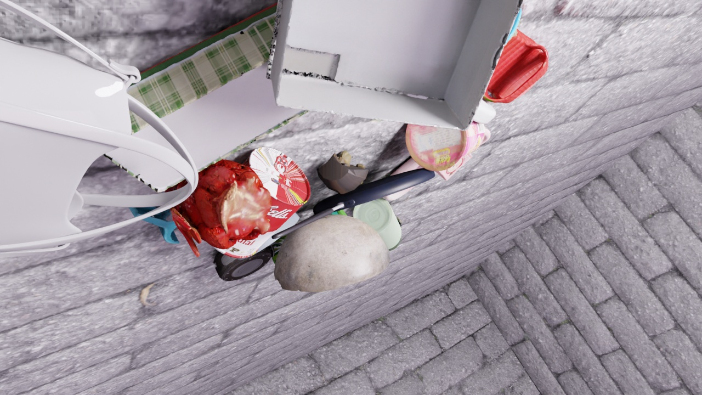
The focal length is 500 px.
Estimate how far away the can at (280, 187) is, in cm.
61.7
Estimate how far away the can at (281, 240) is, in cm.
89.0
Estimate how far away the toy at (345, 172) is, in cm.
72.9
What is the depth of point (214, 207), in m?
0.470
